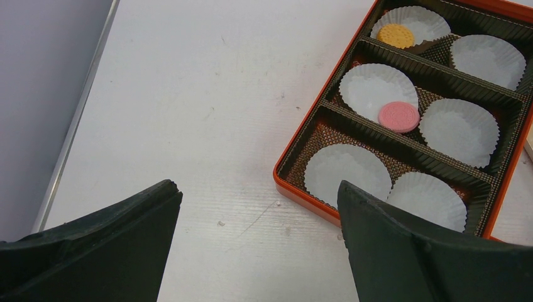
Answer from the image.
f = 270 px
Suppose a robot must pull the orange box at pixel x=498, y=18, not push it, so it lines up with the image centre. Which side of the orange box at pixel x=498, y=18 should the gripper hold, left or right? -> Left.
In top-left-origin pixel coordinates, would checking whether the y of the pink round cookie at pixel x=398, y=117 is below the y of the orange-yellow cookie at pixel x=395, y=34 numerically return true? -> No.
To slide the orange box at pixel x=498, y=18 toward the centre of the photo, which side of it should you push on, right or left? -> Right.
Is the orange-yellow cookie at pixel x=395, y=34 neither right of the centre nor in the exact middle of the photo? -> No.
